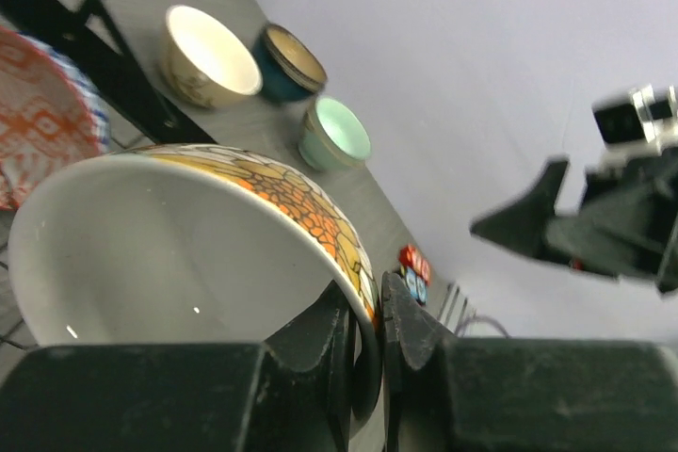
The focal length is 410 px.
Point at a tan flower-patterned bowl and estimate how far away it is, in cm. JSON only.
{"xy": [183, 242], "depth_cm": 16.3}
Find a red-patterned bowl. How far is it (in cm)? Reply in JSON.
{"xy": [33, 122], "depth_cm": 27.9}
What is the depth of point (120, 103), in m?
0.360
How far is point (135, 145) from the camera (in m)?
0.363
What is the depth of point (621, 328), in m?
0.754
